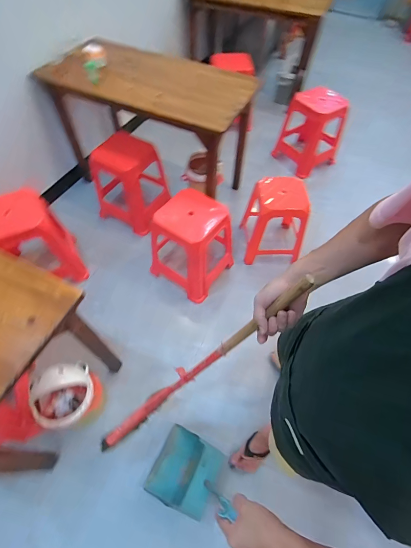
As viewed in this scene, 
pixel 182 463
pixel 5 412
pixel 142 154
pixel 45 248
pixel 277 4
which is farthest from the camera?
pixel 277 4

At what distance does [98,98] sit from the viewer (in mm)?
1482

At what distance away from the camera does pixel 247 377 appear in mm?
1351

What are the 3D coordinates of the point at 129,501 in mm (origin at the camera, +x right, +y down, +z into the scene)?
(-321, 961, 1222)

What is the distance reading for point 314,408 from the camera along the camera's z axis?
43.3 cm

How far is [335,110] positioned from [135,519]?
2455 millimetres

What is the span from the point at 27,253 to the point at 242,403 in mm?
1291

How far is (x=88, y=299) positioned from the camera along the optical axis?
1536mm

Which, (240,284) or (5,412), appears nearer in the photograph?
(5,412)

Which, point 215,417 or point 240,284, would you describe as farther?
point 240,284

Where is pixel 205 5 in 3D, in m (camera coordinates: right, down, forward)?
(-0.002, -2.025, 2.177)

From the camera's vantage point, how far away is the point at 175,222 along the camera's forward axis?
1.35m

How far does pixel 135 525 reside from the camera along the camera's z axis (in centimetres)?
117.2

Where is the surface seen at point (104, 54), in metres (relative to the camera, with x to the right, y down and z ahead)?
(-0.545, -1.176, 1.550)

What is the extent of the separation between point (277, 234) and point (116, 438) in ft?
4.66

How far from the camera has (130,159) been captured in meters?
1.63

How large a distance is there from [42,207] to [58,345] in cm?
68.3

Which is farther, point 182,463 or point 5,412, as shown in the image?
point 5,412

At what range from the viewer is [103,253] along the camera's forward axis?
5.652 feet

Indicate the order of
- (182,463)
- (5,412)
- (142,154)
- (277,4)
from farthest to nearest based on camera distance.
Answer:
(277,4), (142,154), (5,412), (182,463)

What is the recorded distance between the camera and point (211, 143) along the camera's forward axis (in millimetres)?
1419

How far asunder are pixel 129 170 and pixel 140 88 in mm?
417

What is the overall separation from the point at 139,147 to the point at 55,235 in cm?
67.3
